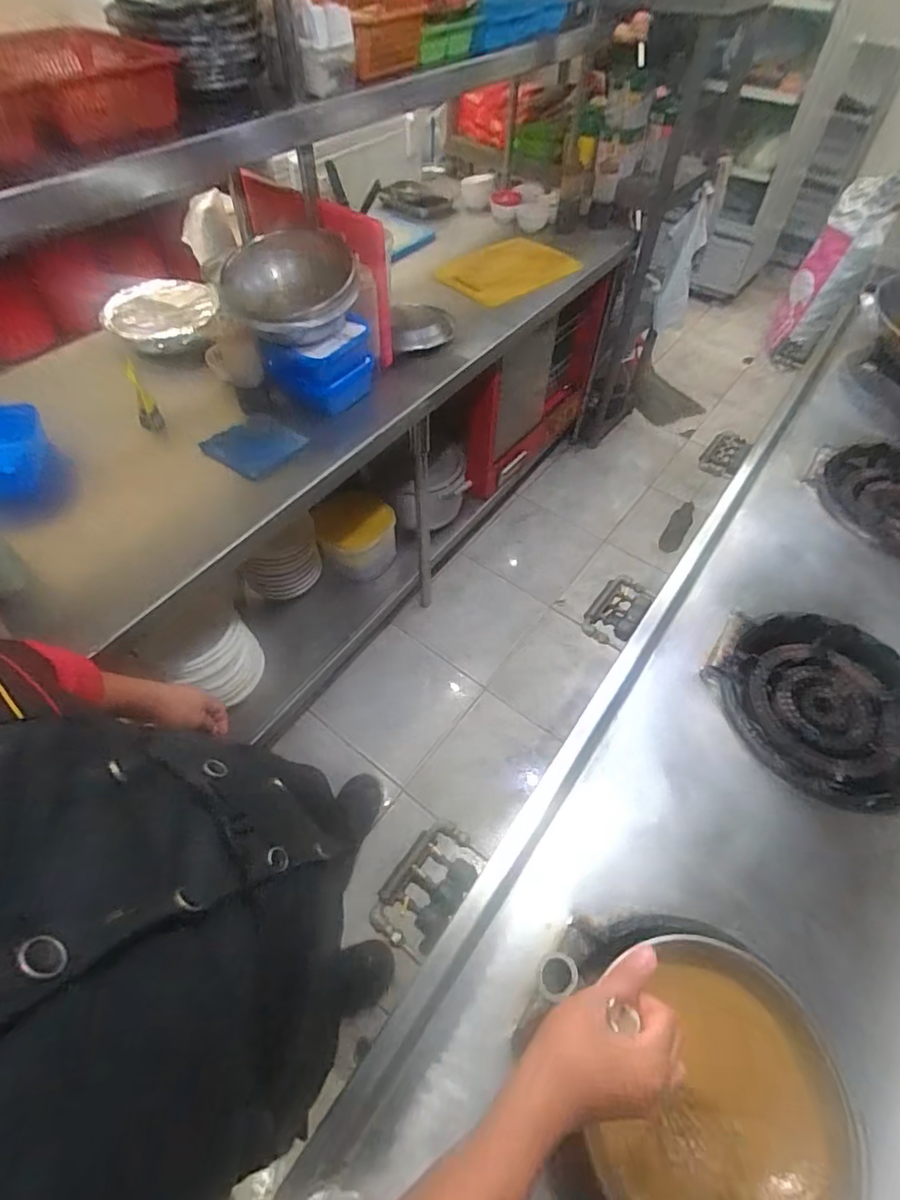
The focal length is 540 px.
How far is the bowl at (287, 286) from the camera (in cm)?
103.4
